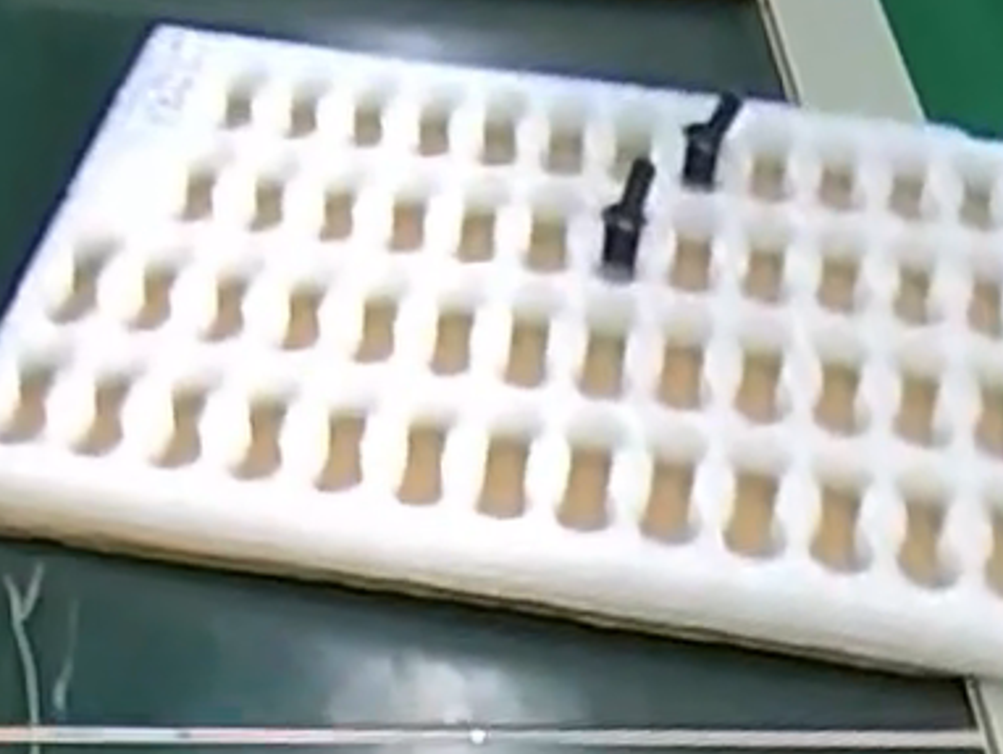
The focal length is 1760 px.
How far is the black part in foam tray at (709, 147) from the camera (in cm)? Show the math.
Edges: (725, 93), (690, 186)
Actual span ≈ 3.0 cm
Span in the image = √((725 - 690)² + (186 - 93)²) = 99 px
Distance = focal length × actual span / span in the image = 1760 × 3.0 / 99 = 53.3 cm
